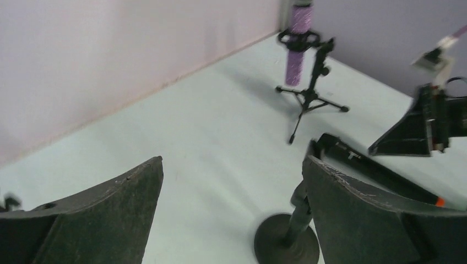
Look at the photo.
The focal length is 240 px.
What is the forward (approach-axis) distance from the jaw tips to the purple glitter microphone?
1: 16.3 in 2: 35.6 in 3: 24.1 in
1
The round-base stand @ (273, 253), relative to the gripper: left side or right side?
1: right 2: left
1
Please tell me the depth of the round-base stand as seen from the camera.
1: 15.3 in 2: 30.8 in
1
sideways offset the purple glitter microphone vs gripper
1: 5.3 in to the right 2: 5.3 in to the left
1
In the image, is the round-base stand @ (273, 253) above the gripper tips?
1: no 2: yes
1
